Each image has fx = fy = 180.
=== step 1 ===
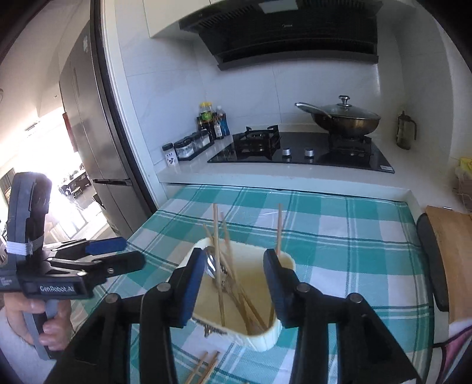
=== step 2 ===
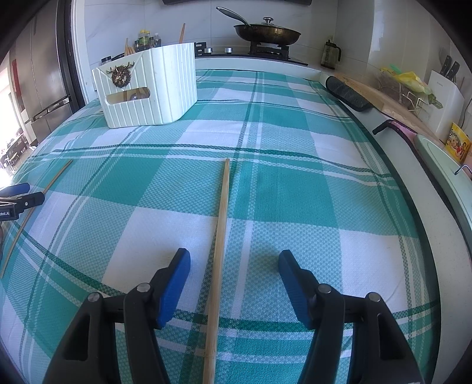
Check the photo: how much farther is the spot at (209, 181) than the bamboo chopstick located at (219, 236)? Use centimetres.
3.8
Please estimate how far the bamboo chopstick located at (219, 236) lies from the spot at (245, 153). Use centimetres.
10.7
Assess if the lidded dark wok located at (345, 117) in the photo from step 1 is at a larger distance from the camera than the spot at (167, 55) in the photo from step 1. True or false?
False.
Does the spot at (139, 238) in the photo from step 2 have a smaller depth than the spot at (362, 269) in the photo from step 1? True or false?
True.
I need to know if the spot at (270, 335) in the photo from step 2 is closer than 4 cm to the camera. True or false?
False.
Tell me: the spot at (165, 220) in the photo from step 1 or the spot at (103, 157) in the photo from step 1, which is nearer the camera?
spot at (165, 220) in the photo from step 1
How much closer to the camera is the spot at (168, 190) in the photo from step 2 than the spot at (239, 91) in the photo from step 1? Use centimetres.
80.2
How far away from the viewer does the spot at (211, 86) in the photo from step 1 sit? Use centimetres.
100.0
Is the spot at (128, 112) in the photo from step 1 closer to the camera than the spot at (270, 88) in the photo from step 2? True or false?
False.
